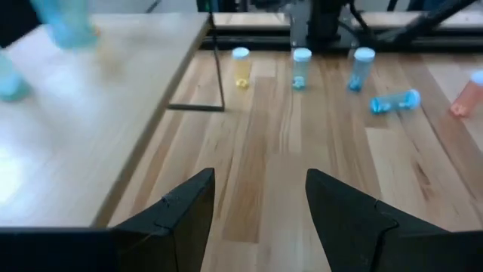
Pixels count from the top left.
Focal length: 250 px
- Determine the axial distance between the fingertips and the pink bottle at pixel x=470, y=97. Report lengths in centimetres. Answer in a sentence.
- Only counting the approach direction, the pink bottle at pixel x=470, y=97 is forward of the fingertip plane by 22.6 cm.
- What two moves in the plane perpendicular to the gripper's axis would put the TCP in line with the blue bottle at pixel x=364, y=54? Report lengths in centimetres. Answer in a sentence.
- The sideways and vertical offset from the gripper's axis to the blue bottle at pixel x=364, y=54 is 16.7 cm right and 5.0 cm up.
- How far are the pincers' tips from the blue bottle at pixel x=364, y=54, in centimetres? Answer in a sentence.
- The distance separating the blue bottle at pixel x=364, y=54 from the fingertips is 33.0 cm.
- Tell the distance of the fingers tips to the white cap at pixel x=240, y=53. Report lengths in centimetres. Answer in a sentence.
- The straight-line distance between the gripper tips and the white cap at pixel x=240, y=53 is 30.9 cm.
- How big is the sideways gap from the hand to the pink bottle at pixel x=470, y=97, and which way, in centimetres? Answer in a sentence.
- Compared with the fingertips, the pink bottle at pixel x=470, y=97 sits off to the side by 29.2 cm right.
